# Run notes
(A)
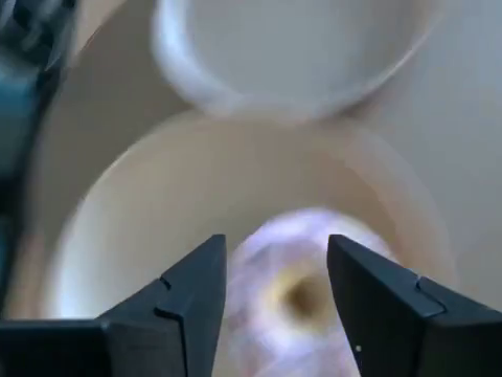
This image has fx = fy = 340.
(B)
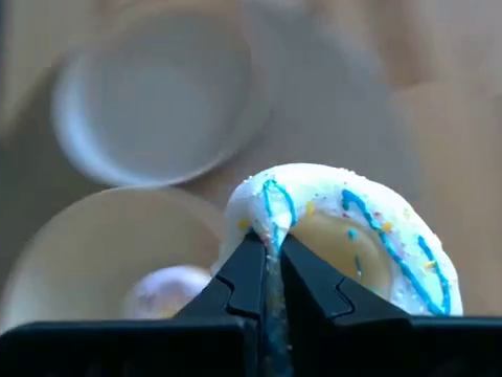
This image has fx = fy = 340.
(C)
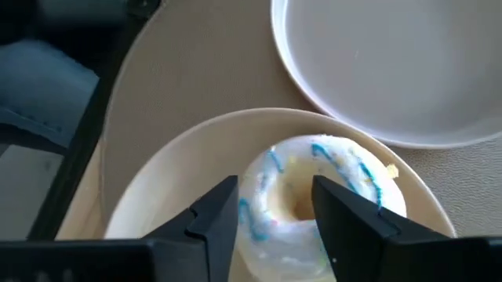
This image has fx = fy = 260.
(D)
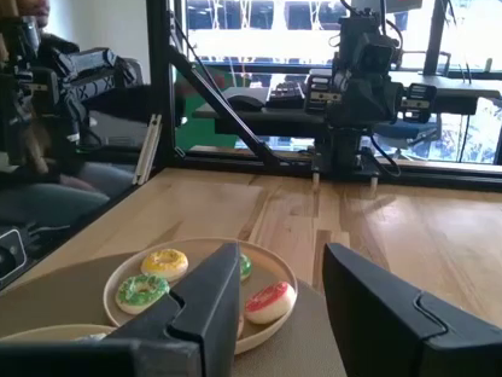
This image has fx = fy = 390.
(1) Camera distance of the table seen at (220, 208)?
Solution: 62 cm
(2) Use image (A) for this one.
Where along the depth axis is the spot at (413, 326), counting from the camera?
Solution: 6 cm
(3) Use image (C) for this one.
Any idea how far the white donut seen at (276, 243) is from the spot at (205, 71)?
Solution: 14 cm
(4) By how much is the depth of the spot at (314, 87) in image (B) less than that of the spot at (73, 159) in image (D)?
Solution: 61 cm
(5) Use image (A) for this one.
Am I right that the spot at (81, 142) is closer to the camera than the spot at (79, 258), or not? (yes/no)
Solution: no
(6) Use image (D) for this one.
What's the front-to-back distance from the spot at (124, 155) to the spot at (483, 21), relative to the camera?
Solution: 219 cm
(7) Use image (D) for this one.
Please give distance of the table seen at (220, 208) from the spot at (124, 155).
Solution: 35 cm
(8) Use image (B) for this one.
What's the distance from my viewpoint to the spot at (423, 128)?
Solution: 25 cm
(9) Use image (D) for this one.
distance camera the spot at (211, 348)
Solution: 7 cm
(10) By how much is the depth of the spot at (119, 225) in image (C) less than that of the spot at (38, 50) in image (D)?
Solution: 64 cm
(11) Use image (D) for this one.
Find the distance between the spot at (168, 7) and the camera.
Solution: 71 cm
